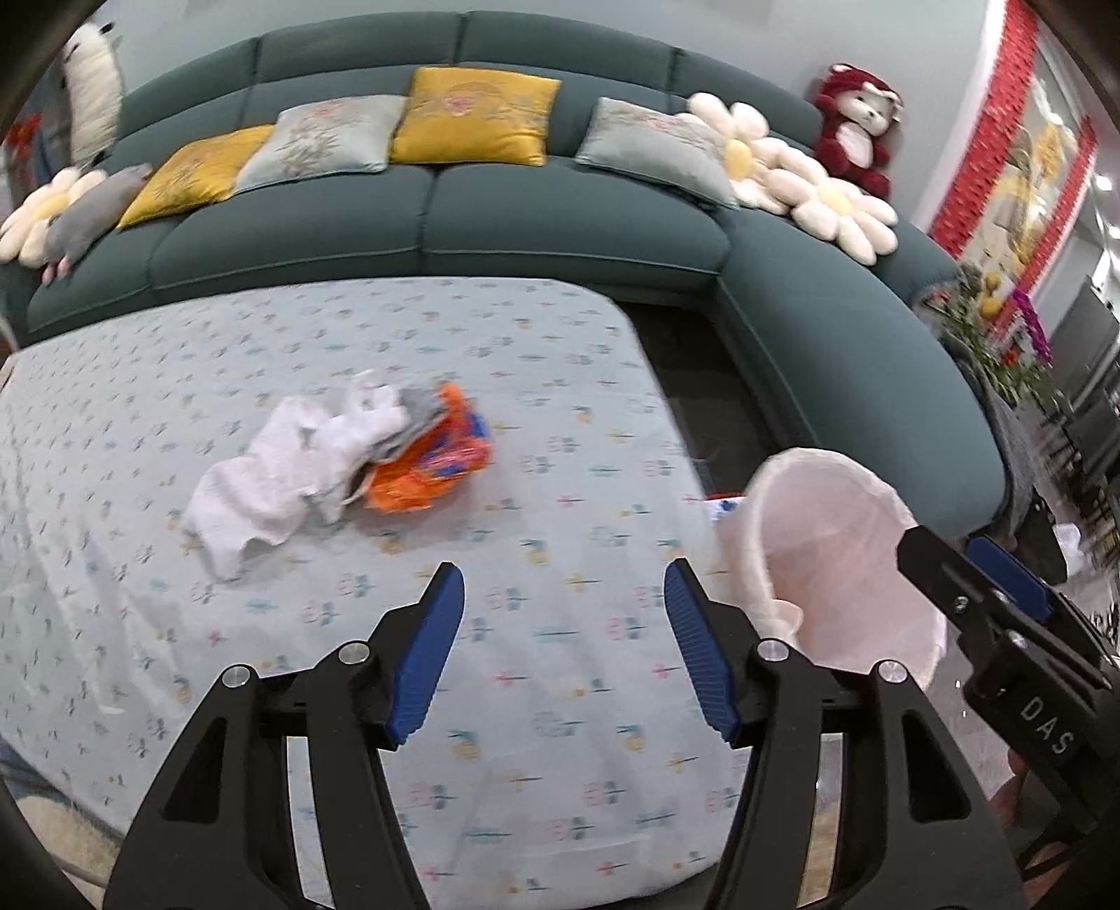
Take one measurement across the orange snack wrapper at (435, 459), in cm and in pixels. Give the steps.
Real size ≈ 8.6 cm
Endpoints: (391, 512), (475, 412)
Apparent size = √((475 - 391)² + (512 - 412)²) = 131 px
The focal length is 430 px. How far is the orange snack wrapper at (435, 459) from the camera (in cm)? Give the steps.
Depth = focal length × real size / apparent size = 430 × 8.6 / 131 = 28.2 cm
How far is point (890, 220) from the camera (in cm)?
101.7
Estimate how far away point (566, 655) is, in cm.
24.1
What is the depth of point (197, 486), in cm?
23.6
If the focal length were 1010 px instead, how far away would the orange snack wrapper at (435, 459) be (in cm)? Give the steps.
Depth = focal length × real size / apparent size = 1010 × 8.6 / 131 = 66.3 cm
